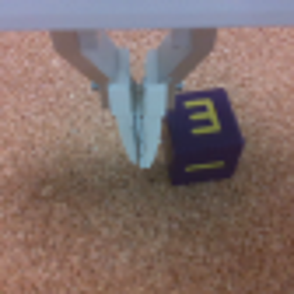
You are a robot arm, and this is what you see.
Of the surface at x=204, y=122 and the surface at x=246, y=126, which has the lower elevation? It's the surface at x=246, y=126.
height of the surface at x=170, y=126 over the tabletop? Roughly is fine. Its height is 4 centimetres.
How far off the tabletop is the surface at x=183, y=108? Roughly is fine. It's 4 centimetres up.
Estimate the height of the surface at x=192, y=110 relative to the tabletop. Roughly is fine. Its height is 4 centimetres.
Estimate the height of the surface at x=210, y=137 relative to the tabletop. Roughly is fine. It's 4 centimetres up.
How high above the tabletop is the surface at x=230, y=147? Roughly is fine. Its height is 3 centimetres.
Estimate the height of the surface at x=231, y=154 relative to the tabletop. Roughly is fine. Its height is 3 centimetres.
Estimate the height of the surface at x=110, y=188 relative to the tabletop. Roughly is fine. It's 0 centimetres up.
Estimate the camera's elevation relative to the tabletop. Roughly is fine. It's 18 centimetres up.
